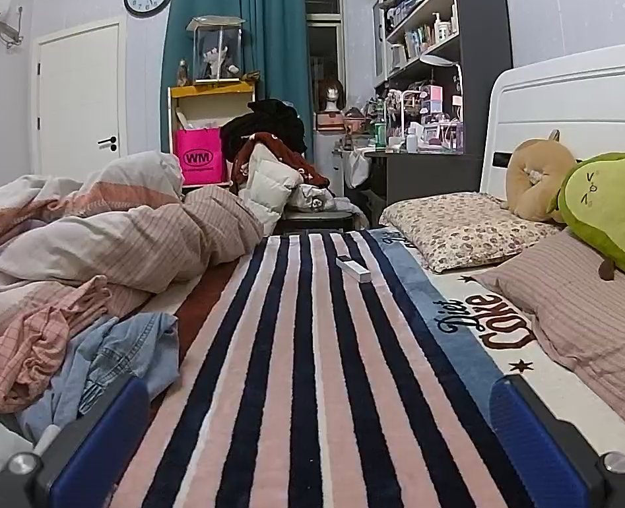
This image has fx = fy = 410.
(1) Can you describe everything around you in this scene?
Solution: I'm looking across a bed in a bedroom, with rumpled bedding and clothes on the left and pillows and plush toys along the white headboard on the right. A small white object lies on the striped cover in the middle. Behind the bed are a white door, a teal curtain, a pile of clothes, and a cluttered desk with shelves above it.
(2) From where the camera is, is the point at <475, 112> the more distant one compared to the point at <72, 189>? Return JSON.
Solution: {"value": true}
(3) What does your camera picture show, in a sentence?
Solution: It shows a cluttered bedroom seen from over a bed with a striped cover, with parts of my blue and black gripper at the lower edges.
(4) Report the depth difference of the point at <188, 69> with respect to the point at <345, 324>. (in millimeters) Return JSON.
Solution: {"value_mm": 1962}
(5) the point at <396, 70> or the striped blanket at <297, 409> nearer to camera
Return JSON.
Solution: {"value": "striped blanket at <297, 409>"}
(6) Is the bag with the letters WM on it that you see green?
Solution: No, the bag with WM on it is bright pink.
